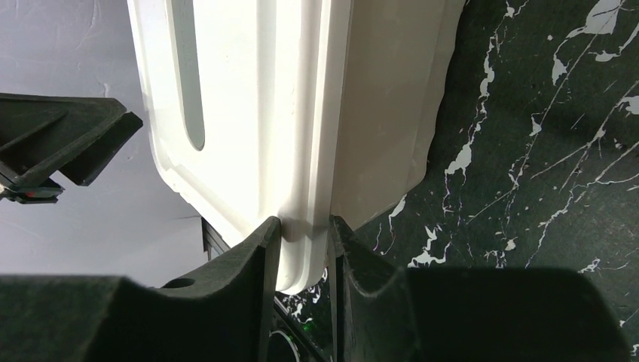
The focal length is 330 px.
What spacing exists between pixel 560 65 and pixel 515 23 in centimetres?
3.6

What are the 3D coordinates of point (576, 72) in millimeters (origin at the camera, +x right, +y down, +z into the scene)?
(142, -61, 178)

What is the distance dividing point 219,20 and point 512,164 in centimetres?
19.5

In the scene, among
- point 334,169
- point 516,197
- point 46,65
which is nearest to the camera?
point 334,169

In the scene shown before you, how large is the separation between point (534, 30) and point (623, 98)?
0.059 metres

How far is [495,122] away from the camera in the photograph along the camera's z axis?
21.6cm

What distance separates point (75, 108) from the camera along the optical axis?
0.746ft

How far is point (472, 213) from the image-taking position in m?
0.244

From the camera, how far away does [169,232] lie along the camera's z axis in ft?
2.121

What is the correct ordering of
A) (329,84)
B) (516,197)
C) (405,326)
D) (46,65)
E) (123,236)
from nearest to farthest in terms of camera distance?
1. (405,326)
2. (329,84)
3. (516,197)
4. (46,65)
5. (123,236)

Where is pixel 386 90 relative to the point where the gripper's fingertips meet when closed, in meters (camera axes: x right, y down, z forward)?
(0.042, -0.066, 0.019)

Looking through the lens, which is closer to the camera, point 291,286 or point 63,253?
point 291,286

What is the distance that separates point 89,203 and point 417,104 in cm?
53.3

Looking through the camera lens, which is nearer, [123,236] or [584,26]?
[584,26]

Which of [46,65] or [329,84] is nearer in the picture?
[329,84]

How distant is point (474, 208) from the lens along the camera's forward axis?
0.242 meters

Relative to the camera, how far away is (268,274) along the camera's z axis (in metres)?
0.110

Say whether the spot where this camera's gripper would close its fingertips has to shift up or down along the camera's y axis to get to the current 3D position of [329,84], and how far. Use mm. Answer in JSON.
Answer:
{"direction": "up", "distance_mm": 54}

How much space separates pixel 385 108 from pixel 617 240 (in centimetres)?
15.2

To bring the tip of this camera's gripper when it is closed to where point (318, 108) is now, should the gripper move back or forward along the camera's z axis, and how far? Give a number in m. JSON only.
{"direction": "back", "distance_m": 0.026}

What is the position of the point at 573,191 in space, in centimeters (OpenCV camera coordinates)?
(15.1, 0.5, 19.2)

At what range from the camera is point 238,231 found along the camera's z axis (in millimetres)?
188

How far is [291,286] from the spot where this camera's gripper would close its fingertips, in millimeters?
41

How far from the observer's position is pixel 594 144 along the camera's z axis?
180mm

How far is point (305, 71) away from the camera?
0.117 m

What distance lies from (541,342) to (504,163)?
0.712 feet

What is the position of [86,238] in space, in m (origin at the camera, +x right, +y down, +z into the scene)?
(-0.390, 0.090, 0.539)
